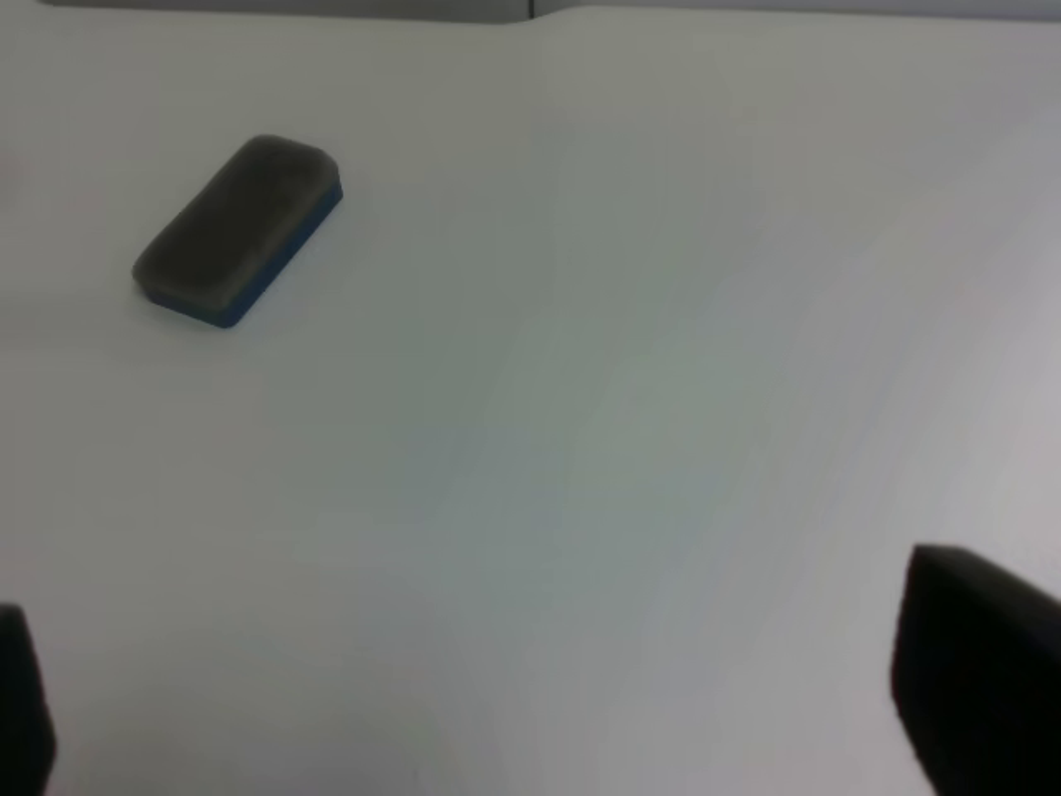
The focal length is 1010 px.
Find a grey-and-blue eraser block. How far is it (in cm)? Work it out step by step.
Pixel: (208, 266)
Edge pixels: (171, 309), (310, 146)
Size in pixels = sqrt((310 - 171)^2 + (309 - 146)^2) = 214 px
Actual size ≈ 11.2 cm
Distance from the camera = focal length * actual size / size in pixels = 1010 * 11.2 / 214 = 52.9 cm
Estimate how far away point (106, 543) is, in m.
0.419
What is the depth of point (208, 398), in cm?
45.9
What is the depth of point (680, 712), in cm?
36.9
